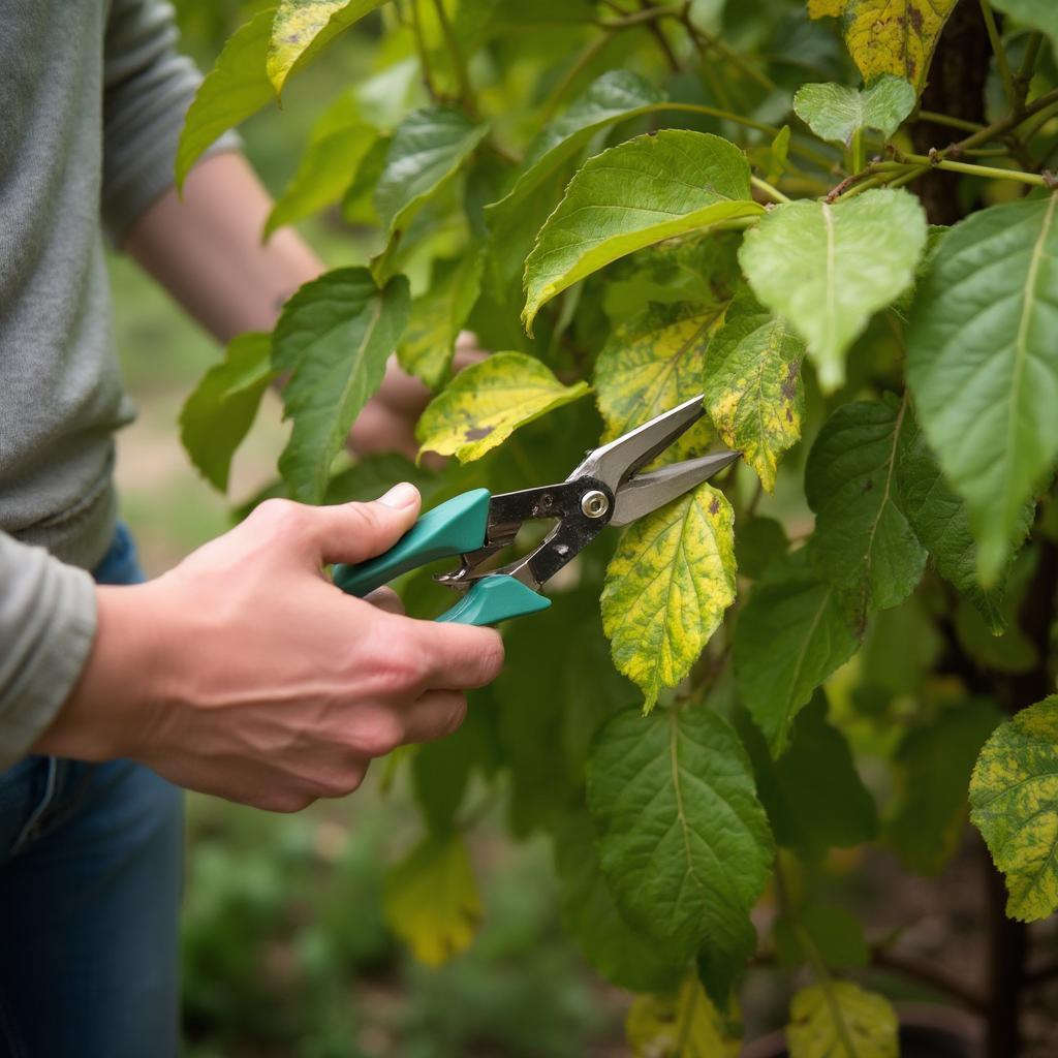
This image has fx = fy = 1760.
distance from camera to the pruning shears (cm): 64.1
